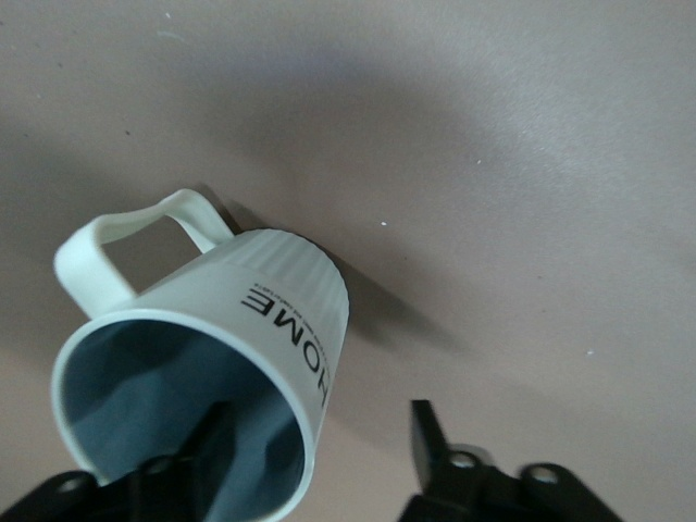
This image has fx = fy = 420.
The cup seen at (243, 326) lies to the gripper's left.
